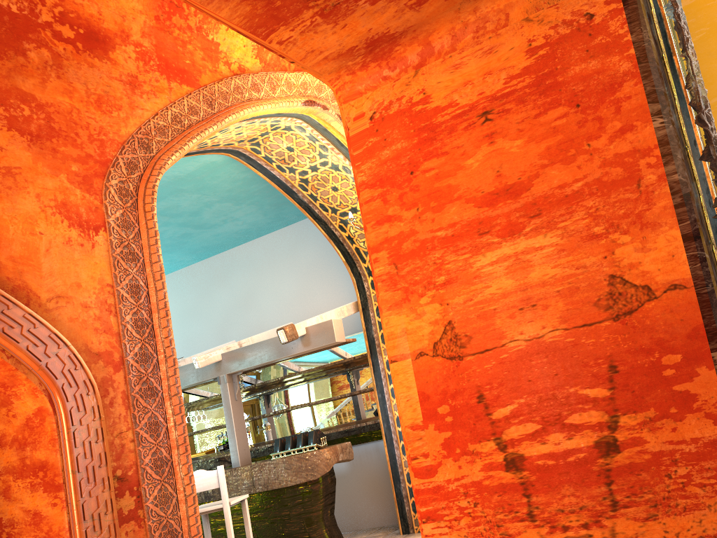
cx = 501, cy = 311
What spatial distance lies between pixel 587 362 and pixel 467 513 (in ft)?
2.13

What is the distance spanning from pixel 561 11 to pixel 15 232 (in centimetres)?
296

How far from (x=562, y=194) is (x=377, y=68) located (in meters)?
0.86

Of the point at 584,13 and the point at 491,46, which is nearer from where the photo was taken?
the point at 584,13

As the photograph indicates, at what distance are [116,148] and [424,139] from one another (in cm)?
268

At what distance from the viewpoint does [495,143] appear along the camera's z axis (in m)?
1.98

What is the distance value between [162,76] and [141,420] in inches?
94.4

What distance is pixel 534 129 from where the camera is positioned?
6.32 feet

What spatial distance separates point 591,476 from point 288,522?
19.0ft

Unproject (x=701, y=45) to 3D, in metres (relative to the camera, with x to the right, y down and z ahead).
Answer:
(2.59, -3.53, 7.91)

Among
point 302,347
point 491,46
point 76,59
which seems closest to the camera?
point 491,46

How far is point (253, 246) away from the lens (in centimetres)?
899

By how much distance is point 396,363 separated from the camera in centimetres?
211

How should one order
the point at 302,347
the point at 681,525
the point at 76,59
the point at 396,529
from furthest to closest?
the point at 396,529
the point at 302,347
the point at 76,59
the point at 681,525

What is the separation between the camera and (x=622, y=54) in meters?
1.82

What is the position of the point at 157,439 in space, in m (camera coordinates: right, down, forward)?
(-1.99, 0.74, 3.46)

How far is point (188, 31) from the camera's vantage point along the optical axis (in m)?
4.36

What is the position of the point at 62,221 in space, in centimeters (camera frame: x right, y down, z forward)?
(-243, -49, 328)

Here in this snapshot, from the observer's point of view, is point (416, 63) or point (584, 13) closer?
point (584, 13)

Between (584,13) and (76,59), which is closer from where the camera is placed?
(584,13)

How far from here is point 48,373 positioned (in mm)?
2998

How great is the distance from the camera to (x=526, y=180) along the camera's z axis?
1931mm

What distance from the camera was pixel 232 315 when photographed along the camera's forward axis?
9130 mm
